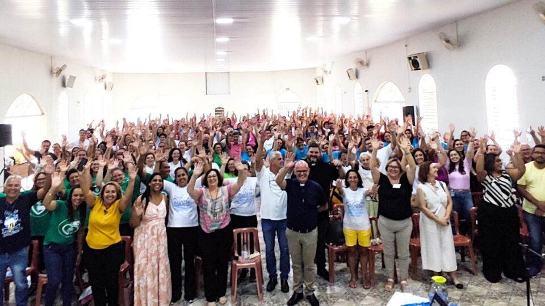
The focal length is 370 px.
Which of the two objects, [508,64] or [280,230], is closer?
[280,230]

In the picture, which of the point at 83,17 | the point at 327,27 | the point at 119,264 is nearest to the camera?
the point at 119,264

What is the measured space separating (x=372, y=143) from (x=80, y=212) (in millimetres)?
3377

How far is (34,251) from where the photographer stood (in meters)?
3.66

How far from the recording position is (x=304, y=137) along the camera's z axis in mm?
7738

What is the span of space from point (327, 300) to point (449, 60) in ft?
21.0

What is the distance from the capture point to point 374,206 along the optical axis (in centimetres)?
522

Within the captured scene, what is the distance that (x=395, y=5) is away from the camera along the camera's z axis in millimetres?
5902

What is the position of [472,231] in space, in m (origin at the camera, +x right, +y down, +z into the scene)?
(2.50, 0.99, 4.59)

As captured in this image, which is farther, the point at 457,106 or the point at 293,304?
the point at 457,106

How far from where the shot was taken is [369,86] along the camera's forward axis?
39.7 feet

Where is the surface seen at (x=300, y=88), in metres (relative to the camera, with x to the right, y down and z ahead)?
(1.42, -3.27, 18.44)

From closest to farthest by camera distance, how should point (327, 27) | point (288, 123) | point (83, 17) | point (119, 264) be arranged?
point (119, 264) → point (83, 17) → point (327, 27) → point (288, 123)

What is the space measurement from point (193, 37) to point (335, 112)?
30.1ft

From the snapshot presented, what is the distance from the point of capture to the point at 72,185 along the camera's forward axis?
13.1 ft

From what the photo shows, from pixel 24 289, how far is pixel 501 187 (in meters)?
4.91

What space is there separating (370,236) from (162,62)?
10.1m

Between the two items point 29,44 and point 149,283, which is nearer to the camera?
point 149,283

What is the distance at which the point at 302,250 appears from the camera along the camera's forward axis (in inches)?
148

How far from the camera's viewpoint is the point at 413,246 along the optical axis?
14.0 ft

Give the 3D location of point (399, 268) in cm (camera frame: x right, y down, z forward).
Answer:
(140, 128, 405)

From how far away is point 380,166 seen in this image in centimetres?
556

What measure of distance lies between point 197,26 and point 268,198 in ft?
14.1
